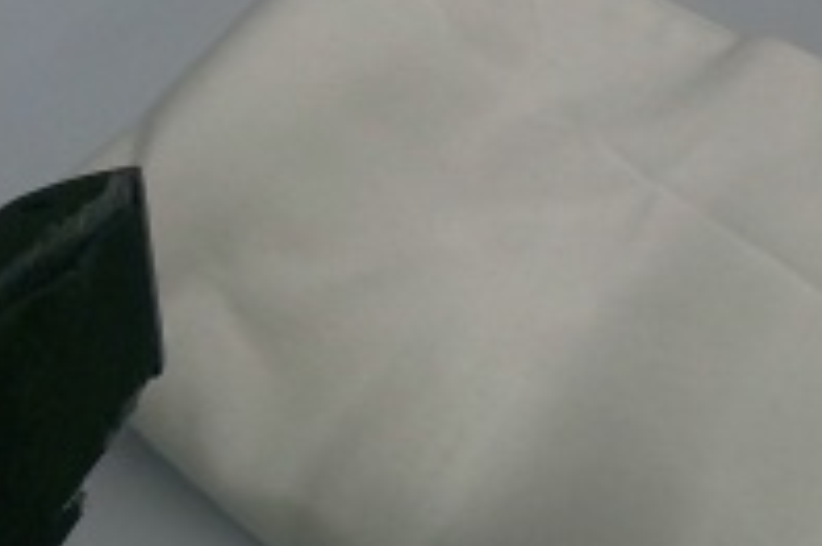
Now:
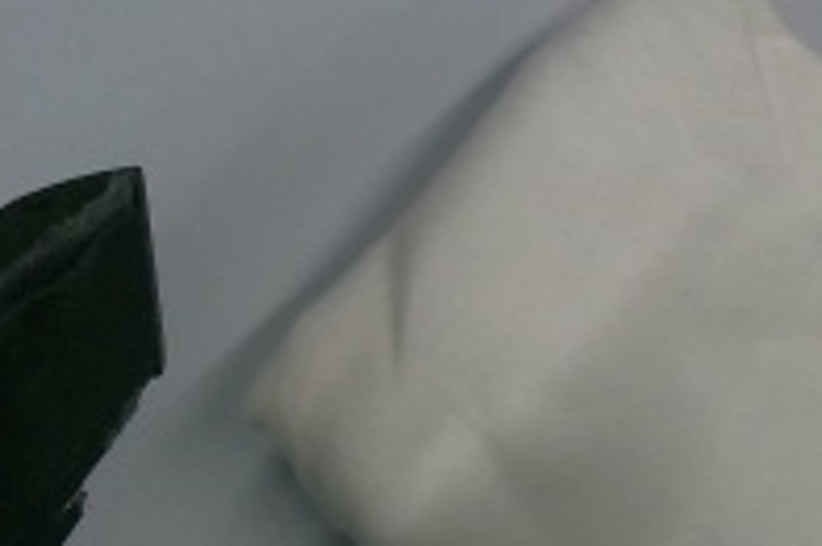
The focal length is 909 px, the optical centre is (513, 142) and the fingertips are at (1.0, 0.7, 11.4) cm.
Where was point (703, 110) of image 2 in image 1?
[462, 2]
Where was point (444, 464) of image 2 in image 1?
[192, 323]
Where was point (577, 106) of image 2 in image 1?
[337, 0]
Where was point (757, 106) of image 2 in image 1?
out of view
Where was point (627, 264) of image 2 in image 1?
[381, 140]
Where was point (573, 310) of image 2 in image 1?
[323, 180]
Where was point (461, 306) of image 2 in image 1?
[203, 173]
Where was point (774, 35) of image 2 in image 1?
out of view
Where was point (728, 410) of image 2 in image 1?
[474, 267]
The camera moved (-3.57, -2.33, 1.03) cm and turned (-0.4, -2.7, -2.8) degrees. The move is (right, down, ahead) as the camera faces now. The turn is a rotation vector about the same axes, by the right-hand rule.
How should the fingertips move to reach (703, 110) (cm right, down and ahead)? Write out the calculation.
In image 1: (462, 2)
Lens distortion: small
Without the rotation = (462, 2) rotated by (0.4, 2.7, 2.8) degrees = (512, -6)
Shift in x = 512 − 703 = -191 px
Pixels from centre = 512 − 513 = -1 px
Depth = (focal length × move right − pixels from centre × move ahead) / shift = (909 × (-3.57) − (-1) × 1.03) / (-191) = (-3245.13 − (-1.03)) / (-191) = -3244.1 / (-191) = 17.0 cm
Right of the camera = (x − centre x) × depth / focal length = (703 − 513) × 17.0 / 909 = 3.6 cm
Down from the camera = (y − centre y) × depth / focal length = (110 − 142) × 17.0 / 909 = -0.6 cm
From the fingertips = (right, down, depth) − fingertips = (3.6, -0.6, 17.0) − (1.0, 0.7, 11.4) = (2.6, -1.3, 5.6) cm
Between the fingers? no
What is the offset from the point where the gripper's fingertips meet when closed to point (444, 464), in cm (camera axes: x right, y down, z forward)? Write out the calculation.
In image 1: (192, 323)
Lens distortion: small
Without the rotation = (192, 323) rotated by (0.4, 2.7, 2.8) degrees = (232, 299)
Shift in x = 232 − 444 = -212 px
Pixels from centre = 232 − 513 = -281 px
Depth = (focal length × move right − pixels from centre × move ahead) / shift = (909 × (-3.57) − (-281) × 1.03) / (-212) = (-3245.13 − (-289.43)) / (-212) = -2955.7 / (-212) = 13.9 cm
Right of the camera = (x − centre x) × depth / focal length = (444 − 513) × 13.9 / 909 = -1.1 cm
Down from the camera = (y − centre y) × depth / focal length = (464 − 142) × 13.9 / 909 = 4.9 cm
From the fingertips = (right, down, depth) − fingertips = (-1.1, 4.9, 13.9) − (1.0, 0.7, 11.4) = (-2.1, 4.2, 2.5) cm
Between the fingers? no
